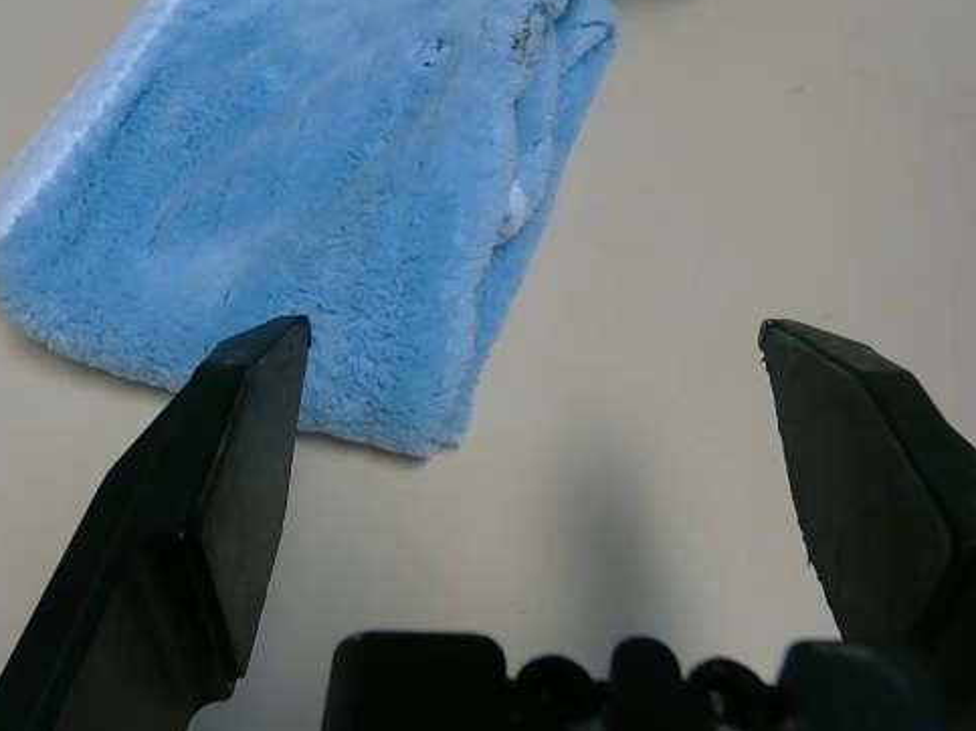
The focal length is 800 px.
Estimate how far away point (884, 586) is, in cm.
8.3
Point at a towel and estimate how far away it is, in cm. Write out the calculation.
Location: (324, 132)
Opposite edges: (113, 47), (546, 214)
Size in the image = sqrt((546 - 113)**2 + (214 - 47)**2) = 464 px
Physical size ~ 12.2 cm
Distance = focal length * physical size / size in the image = 800 * 12.2 / 464 = 21.0 cm
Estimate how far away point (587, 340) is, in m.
0.186
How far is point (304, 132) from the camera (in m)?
0.200
